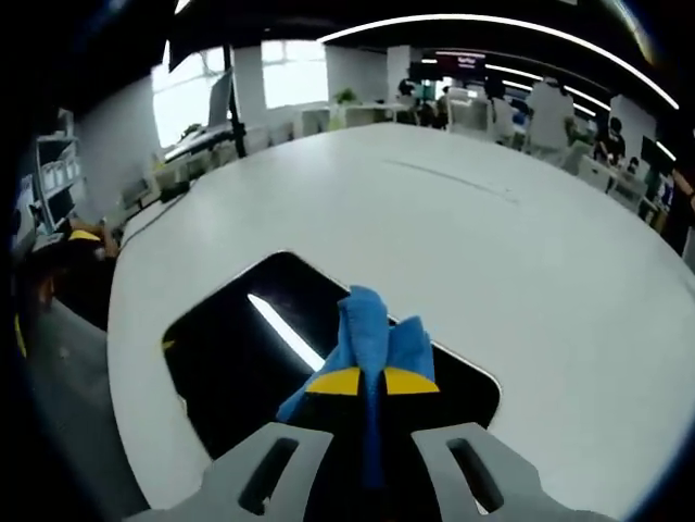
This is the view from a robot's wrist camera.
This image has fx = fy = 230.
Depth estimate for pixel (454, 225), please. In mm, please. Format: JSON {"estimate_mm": 253}
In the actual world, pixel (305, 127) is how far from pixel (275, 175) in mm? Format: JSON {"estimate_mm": 4406}
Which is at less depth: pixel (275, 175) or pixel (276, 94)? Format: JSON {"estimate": "pixel (275, 175)"}
